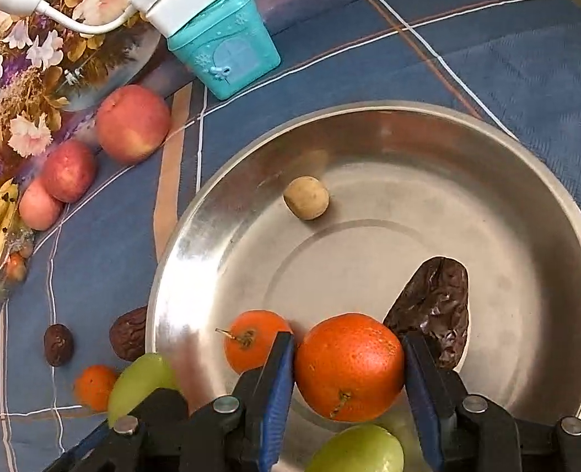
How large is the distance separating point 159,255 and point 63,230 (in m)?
0.21

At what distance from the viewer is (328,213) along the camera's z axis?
0.642ft

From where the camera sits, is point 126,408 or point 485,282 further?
point 485,282

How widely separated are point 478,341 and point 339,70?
0.22 meters

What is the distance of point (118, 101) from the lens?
0.27 metres

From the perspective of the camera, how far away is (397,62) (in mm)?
225

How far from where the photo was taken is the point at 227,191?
0.668 ft

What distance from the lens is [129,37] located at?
0.29 metres

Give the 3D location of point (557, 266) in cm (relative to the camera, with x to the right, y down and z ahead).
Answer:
(11.6, 1.2, 11.4)

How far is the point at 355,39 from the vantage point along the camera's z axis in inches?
10.11

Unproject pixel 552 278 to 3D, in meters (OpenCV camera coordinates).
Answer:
(0.115, 0.018, 0.116)

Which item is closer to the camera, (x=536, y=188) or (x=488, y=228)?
(x=536, y=188)

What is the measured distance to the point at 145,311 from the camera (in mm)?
206

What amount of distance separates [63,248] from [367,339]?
1.223 ft

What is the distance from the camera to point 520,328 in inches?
4.88

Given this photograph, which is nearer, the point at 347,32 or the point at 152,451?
the point at 152,451

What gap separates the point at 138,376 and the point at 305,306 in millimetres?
95
